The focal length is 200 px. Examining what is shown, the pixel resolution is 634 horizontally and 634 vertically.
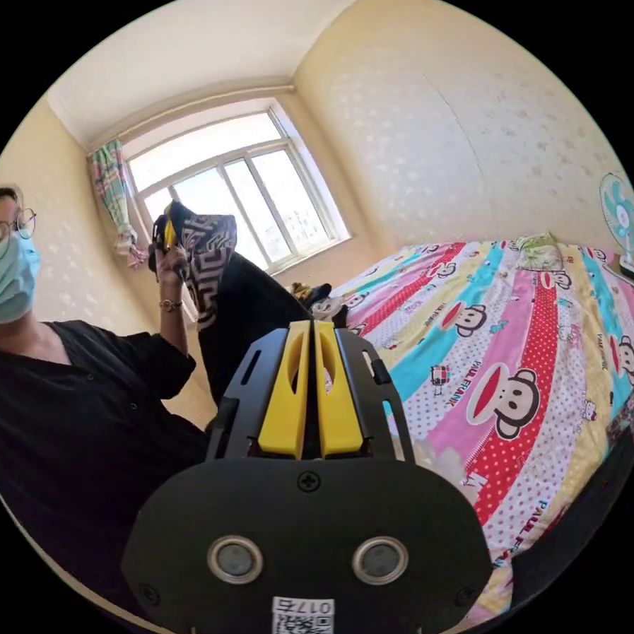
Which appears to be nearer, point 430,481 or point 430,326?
point 430,481

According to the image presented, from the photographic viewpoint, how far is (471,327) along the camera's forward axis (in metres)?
0.683

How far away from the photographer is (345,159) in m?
2.118

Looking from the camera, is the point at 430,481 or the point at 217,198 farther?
the point at 217,198

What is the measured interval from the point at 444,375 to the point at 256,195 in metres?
2.582

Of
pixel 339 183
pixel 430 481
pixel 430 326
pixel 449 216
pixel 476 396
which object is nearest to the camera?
pixel 430 481

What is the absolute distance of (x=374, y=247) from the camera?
2523mm

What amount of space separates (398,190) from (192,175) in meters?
2.447

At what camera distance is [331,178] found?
7.334 feet

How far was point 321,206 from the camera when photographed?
2.407m

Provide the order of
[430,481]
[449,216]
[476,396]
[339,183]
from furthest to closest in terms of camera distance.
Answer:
[339,183] > [449,216] > [476,396] > [430,481]

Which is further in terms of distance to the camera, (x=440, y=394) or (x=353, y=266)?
(x=353, y=266)

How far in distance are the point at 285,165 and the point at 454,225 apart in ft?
7.218

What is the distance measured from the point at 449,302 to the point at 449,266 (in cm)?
54.6

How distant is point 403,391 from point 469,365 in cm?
25.4

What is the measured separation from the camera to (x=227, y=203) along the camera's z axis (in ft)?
6.617

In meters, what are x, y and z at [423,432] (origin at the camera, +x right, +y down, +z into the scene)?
(0.294, 0.305, 0.435)

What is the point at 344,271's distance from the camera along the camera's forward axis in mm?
2376

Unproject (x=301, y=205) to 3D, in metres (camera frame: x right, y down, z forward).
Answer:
(-0.189, -1.456, 2.355)

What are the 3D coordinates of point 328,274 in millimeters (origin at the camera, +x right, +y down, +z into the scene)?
(135, -501, 2308)

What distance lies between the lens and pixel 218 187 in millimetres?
1948

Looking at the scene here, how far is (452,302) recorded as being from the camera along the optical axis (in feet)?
2.900

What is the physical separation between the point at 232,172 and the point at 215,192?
35.6 cm
